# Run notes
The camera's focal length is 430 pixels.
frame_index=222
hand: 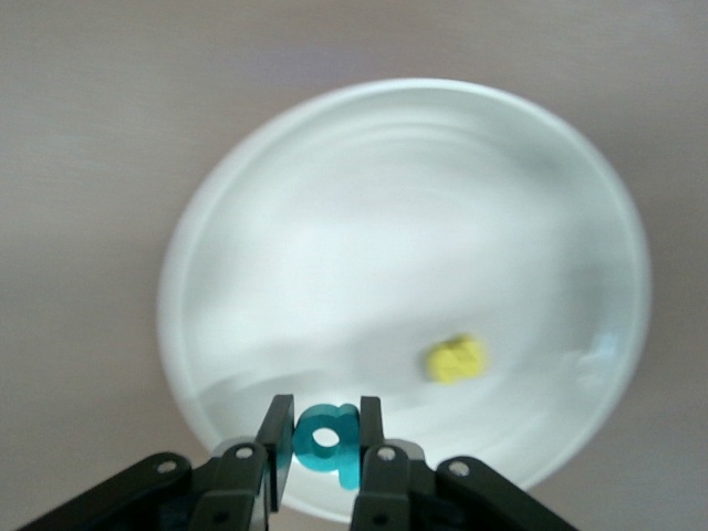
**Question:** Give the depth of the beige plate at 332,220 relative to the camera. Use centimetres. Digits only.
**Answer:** 18.1

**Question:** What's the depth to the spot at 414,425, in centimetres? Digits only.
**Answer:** 21.2

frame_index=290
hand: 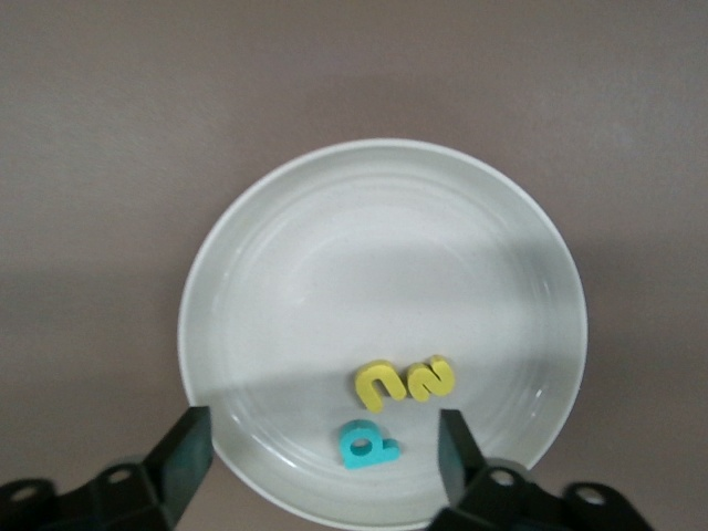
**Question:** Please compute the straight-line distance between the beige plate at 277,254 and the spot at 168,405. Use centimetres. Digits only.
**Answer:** 10.5

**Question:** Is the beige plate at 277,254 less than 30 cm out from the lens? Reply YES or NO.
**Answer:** YES

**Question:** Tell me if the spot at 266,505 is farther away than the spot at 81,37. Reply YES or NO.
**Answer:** YES

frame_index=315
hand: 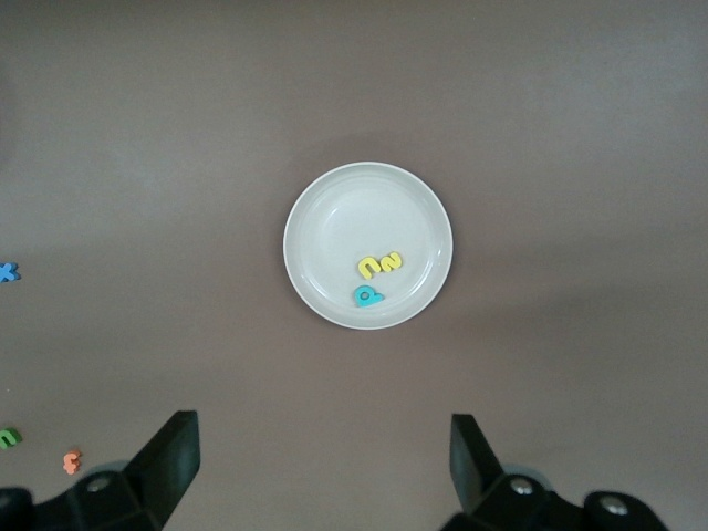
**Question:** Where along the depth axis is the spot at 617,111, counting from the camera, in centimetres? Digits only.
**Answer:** 49.6

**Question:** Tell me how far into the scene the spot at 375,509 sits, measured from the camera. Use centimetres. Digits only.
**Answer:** 58.4

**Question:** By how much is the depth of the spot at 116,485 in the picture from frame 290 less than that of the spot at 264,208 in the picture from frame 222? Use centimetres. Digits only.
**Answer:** 7.0

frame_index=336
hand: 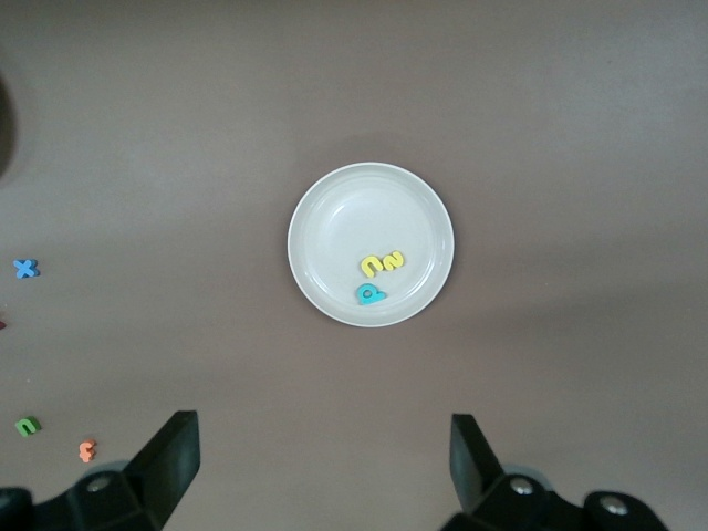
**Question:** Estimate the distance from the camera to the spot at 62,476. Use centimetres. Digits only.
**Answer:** 61.5

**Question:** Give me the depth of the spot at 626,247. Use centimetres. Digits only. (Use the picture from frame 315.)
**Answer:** 52.2

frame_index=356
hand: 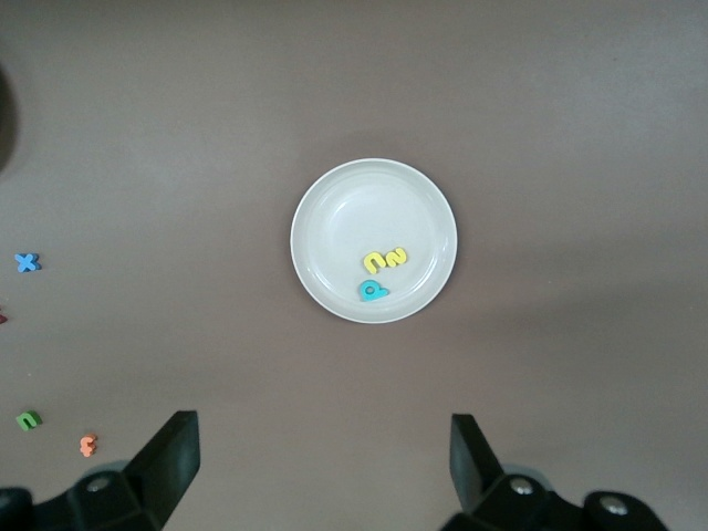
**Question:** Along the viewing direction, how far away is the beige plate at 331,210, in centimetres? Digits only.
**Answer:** 52.5

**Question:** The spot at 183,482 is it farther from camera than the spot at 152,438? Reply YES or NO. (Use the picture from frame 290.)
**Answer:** NO

